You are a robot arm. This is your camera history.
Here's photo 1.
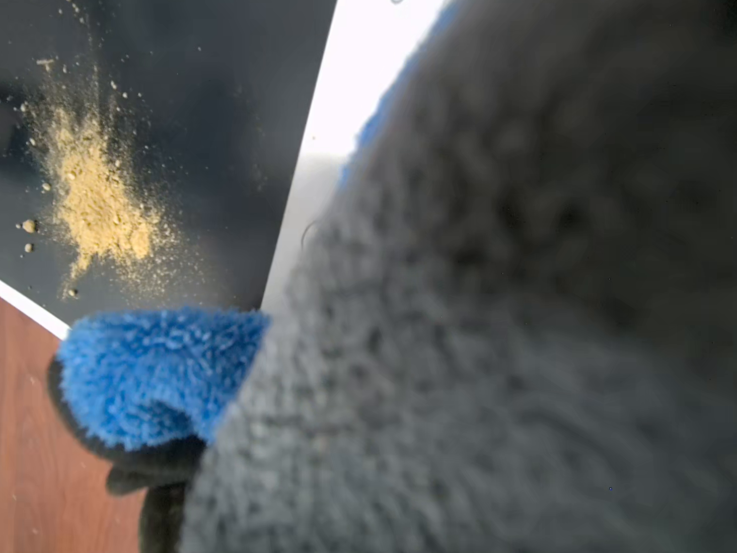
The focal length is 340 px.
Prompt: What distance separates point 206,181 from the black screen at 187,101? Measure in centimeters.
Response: approximately 2.4 cm

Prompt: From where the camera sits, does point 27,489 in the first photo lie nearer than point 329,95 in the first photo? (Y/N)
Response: N

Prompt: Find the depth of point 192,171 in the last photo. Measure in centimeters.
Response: approximately 10.0 cm

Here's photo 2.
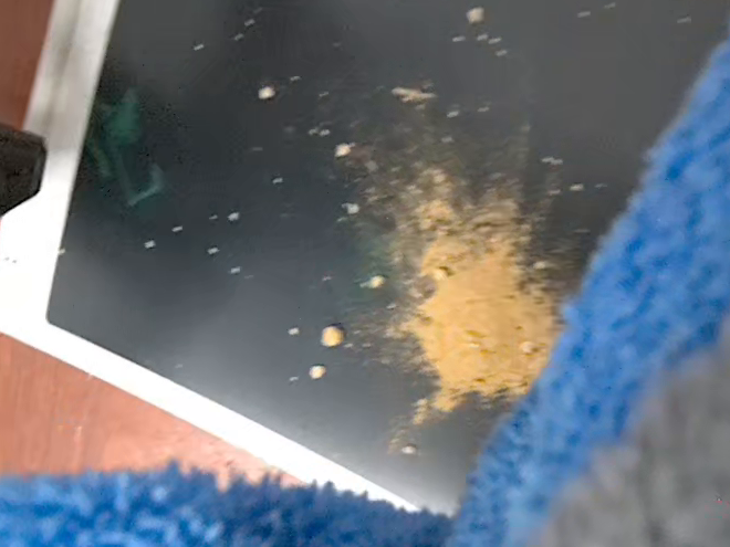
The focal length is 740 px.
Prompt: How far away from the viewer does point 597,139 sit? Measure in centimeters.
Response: approximately 18.0 cm

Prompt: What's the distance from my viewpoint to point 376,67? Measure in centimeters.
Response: approximately 20.1 cm

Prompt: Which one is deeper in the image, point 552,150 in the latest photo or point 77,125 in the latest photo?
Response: point 77,125 in the latest photo

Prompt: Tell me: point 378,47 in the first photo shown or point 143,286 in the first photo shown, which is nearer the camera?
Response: point 378,47 in the first photo shown

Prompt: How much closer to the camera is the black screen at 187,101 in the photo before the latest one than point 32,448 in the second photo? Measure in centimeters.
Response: 14.2 cm

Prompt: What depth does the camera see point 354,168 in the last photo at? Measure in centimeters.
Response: approximately 20.2 cm

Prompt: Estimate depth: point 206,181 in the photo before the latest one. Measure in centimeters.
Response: approximately 9.9 cm

